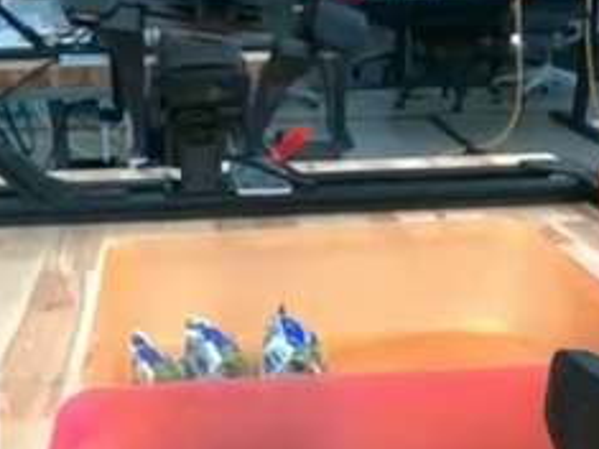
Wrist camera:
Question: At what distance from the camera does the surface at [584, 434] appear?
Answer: I'd estimate 10.2 centimetres.

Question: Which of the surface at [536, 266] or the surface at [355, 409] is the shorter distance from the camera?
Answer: I'd say the surface at [355, 409].

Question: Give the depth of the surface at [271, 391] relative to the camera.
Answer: I'd estimate 32.4 centimetres.

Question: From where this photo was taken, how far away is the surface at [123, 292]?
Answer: It's 49.7 centimetres away.

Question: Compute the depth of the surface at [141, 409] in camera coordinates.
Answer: Its depth is about 31.8 centimetres.

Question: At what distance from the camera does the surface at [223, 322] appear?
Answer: Close to 52.7 centimetres.

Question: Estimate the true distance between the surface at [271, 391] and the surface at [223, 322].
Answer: Approximately 20.7 centimetres.

